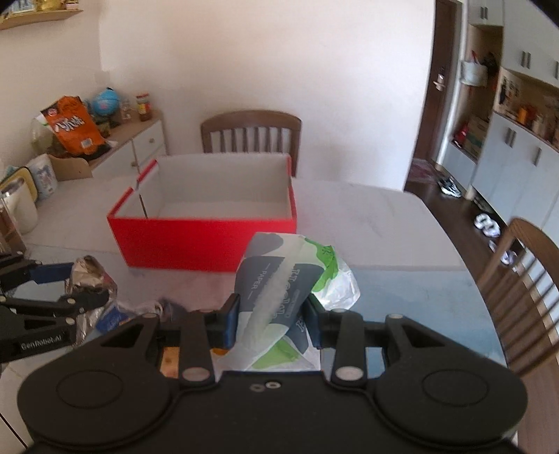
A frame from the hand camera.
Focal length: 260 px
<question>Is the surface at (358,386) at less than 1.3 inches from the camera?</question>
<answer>no</answer>
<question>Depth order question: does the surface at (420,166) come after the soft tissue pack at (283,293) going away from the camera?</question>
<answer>yes</answer>
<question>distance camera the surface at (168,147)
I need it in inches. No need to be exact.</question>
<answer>48 inches, roughly.</answer>
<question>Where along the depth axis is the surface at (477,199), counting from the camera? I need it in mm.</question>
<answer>Depth: 1975 millimeters.</answer>
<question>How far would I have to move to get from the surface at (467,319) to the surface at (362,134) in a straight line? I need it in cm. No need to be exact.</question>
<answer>Close to 103 centimeters.</answer>
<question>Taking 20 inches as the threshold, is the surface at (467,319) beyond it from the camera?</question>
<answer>no</answer>
